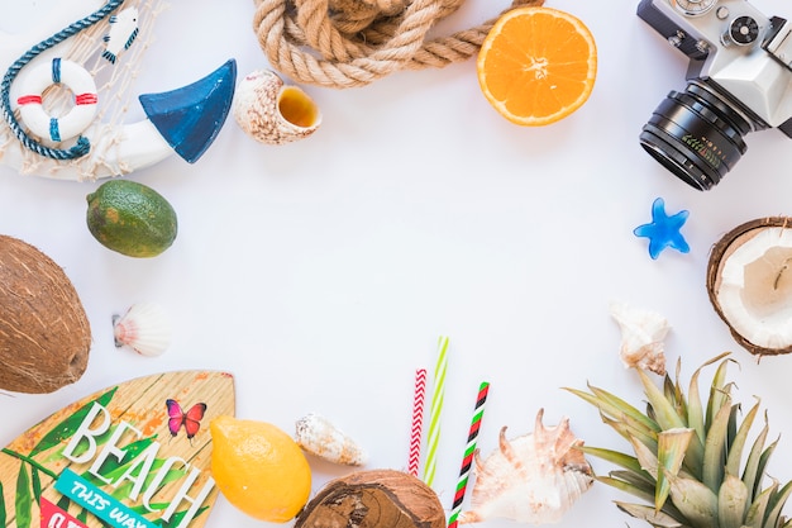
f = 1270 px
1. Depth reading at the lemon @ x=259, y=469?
Roughly 0.776 meters
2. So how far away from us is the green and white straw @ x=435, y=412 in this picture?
Roughly 0.826 meters
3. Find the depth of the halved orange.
Roughly 0.780 meters
